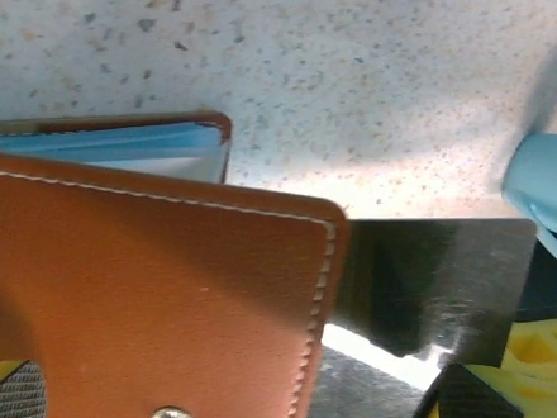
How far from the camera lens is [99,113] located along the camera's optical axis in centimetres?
11.4

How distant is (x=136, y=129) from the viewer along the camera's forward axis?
11.9 centimetres

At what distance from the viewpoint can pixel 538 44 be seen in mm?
346

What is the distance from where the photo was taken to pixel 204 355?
0.094 m

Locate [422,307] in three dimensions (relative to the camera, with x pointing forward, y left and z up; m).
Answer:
(0.098, -0.028, -0.019)

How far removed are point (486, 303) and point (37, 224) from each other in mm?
86

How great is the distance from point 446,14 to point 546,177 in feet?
0.698

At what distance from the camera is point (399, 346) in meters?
0.101

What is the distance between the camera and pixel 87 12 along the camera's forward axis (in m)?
0.103

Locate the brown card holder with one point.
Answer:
(134, 309)

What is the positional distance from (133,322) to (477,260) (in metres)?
0.066

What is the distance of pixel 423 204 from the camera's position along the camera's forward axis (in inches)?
11.66

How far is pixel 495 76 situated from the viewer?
12.11 inches

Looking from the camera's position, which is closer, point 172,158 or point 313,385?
point 313,385

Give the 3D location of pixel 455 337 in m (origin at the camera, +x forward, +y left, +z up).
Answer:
(0.102, -0.035, -0.026)

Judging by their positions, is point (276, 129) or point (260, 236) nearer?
point (260, 236)
